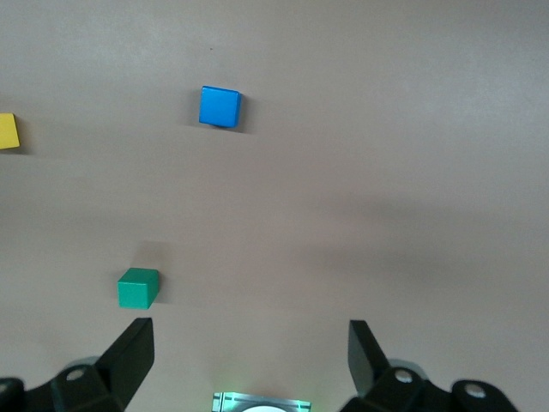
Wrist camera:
Q: If the robot collected items in top-down order as shown in the photo, which of the green cube at (x=138, y=285) or the blue block at (x=220, y=103) would be collected later?
A: The green cube
Q: Cutting away the image from the bottom up, is the blue block at (x=220, y=103) gone before the green cube at (x=138, y=285)?
A: No
